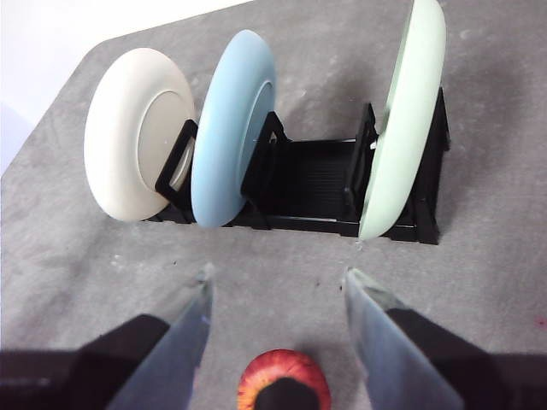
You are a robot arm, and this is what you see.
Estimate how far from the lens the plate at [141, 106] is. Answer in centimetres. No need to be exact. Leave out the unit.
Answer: 39
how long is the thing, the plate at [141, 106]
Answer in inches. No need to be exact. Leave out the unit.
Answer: 7
